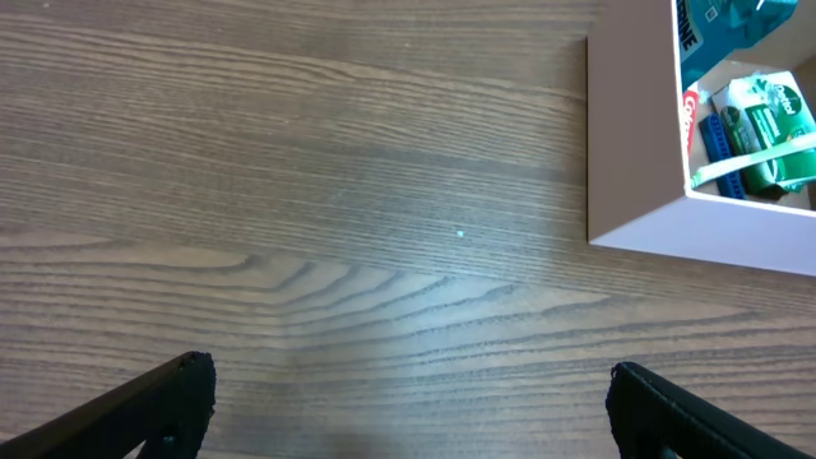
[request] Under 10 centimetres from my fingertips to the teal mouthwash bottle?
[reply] no
